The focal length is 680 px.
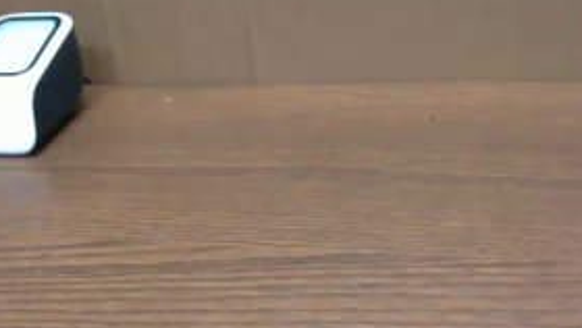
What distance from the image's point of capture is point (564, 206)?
17.34 inches

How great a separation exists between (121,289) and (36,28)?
0.989ft

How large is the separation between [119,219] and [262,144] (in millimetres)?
136

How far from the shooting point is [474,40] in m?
0.596

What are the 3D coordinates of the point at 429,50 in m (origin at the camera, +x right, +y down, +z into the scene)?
(0.124, -0.103, 0.609)

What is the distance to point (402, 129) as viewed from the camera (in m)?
0.548

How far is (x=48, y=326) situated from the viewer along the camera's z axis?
14.88 inches

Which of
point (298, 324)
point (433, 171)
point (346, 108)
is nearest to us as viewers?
point (298, 324)

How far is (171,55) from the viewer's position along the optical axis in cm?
65.7

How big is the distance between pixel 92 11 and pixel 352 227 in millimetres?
369

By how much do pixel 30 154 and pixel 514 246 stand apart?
0.386 meters

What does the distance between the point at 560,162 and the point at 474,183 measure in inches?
2.64

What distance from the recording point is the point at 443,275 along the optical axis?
39.2cm

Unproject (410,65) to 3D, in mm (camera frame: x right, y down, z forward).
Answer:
(109, -91, 619)

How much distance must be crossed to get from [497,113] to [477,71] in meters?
0.066

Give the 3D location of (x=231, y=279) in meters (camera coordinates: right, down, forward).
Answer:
(-0.035, 0.067, 0.403)

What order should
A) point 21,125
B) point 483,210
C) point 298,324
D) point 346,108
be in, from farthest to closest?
point 346,108, point 21,125, point 483,210, point 298,324

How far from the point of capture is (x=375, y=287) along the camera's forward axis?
15.23 inches

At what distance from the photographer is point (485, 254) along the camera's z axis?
40.5cm

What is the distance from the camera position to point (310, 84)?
2.115 ft

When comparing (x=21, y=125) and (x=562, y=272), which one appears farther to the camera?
(x=21, y=125)

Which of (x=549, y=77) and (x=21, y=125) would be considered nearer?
(x=21, y=125)
